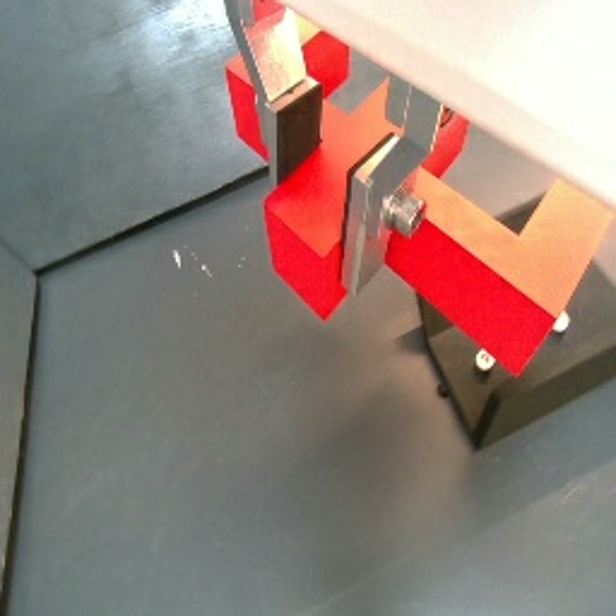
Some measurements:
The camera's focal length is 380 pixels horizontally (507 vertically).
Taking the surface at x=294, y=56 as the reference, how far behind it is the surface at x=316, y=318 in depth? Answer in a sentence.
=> With the surface at x=294, y=56 set to zero depth, the surface at x=316, y=318 sits at 12.9 cm.
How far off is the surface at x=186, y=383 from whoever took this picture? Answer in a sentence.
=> From the lens, the surface at x=186, y=383 is about 26.1 cm away.
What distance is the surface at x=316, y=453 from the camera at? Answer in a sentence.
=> From where the picture was taken, the surface at x=316, y=453 is about 22.7 cm away.
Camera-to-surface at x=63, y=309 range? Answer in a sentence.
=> In camera coordinates, the surface at x=63, y=309 has a depth of 31.0 cm.
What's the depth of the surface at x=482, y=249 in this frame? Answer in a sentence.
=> The camera is separated from the surface at x=482, y=249 by 13.2 cm.
